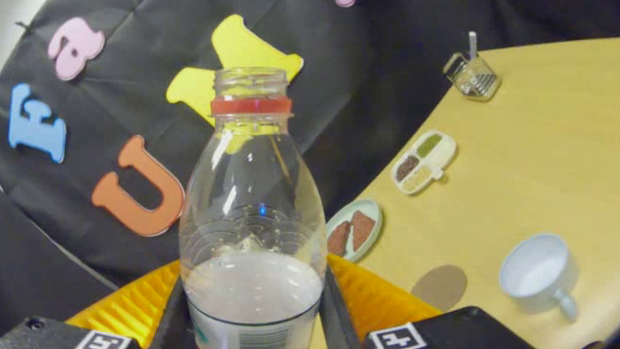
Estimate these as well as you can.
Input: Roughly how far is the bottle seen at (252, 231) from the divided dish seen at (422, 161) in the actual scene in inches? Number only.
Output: 26.9
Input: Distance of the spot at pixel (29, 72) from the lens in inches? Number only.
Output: 29.6
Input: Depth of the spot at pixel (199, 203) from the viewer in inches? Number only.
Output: 4.0
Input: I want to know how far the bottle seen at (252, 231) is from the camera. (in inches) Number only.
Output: 4.0
